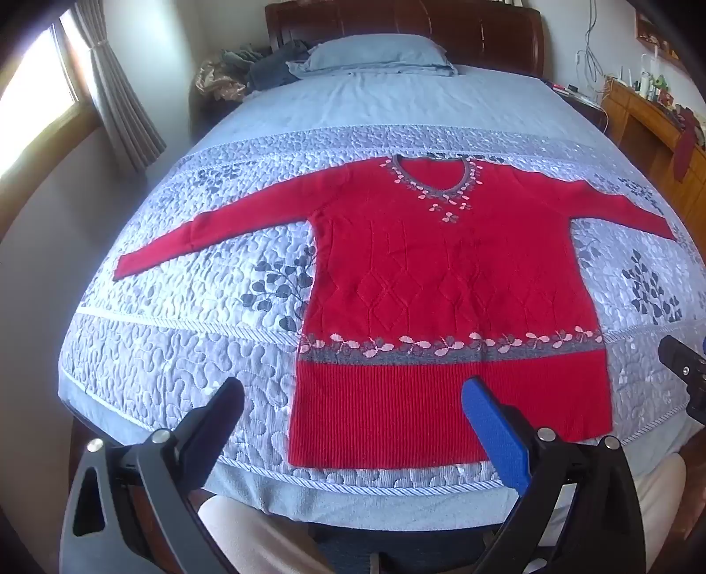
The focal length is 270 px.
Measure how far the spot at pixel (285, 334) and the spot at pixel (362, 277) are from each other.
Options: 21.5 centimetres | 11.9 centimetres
11.9 centimetres
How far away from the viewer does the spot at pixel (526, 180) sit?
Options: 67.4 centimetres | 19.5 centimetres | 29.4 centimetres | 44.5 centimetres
44.5 centimetres
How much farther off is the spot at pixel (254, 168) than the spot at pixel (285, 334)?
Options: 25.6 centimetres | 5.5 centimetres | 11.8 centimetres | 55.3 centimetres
25.6 centimetres
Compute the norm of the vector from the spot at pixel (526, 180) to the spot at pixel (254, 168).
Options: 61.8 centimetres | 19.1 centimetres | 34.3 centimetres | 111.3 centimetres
61.8 centimetres
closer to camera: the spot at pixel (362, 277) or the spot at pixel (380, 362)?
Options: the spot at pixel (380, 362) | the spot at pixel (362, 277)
the spot at pixel (380, 362)
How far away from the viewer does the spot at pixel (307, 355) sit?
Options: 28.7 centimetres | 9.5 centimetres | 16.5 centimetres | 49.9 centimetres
28.7 centimetres
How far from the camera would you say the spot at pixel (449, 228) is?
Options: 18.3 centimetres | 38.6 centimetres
38.6 centimetres
